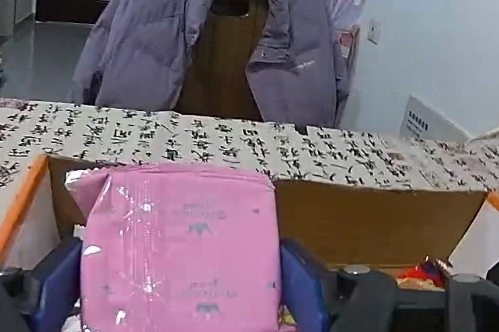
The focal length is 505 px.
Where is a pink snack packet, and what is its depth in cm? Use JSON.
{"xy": [179, 269], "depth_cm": 13.7}
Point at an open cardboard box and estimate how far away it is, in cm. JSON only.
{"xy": [375, 215], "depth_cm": 33.0}
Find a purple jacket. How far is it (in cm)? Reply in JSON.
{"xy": [159, 27], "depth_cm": 109.1}
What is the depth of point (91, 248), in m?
0.14
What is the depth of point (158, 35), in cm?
109.1
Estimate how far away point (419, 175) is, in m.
0.52
